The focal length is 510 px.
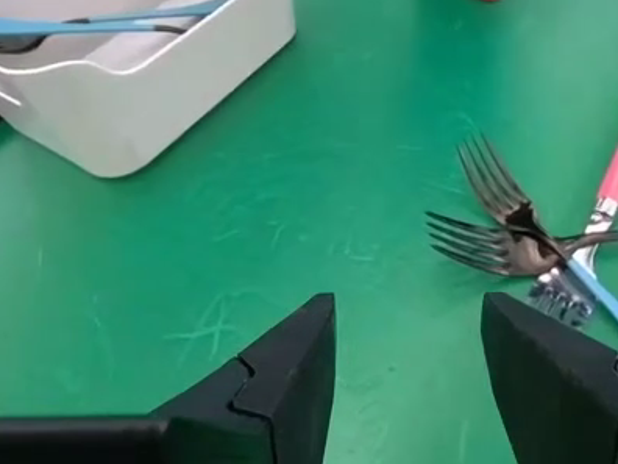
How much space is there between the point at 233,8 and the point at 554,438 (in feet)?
0.956

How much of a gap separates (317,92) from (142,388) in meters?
0.201

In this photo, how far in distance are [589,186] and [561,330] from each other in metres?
0.199

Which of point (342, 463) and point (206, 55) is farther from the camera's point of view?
point (206, 55)

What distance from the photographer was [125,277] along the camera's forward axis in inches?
10.47

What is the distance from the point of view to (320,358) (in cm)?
8.6

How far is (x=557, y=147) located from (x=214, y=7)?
0.881ft

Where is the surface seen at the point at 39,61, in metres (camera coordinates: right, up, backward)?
(-0.175, 0.111, -0.348)

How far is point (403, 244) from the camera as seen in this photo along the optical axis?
0.248m

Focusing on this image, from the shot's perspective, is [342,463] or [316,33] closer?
[342,463]

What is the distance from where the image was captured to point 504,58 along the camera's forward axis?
316 mm

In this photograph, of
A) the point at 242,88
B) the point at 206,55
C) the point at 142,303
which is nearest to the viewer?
the point at 142,303

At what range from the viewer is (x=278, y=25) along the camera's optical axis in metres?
0.343

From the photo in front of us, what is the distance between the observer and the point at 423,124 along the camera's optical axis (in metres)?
0.294

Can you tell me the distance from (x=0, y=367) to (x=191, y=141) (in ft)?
0.506

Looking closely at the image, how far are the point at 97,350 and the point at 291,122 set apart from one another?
0.165m

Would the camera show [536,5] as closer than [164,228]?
No

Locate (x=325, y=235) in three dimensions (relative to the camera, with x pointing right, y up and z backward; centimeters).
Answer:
(0.9, -0.2, -25.9)

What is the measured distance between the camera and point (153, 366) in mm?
233

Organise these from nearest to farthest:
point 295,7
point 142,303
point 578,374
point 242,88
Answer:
point 578,374 → point 142,303 → point 242,88 → point 295,7

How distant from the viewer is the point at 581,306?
0.208 m

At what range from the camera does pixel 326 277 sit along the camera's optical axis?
245 mm

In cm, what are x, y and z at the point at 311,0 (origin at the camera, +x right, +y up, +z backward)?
(0.2, 17.9, -39.2)
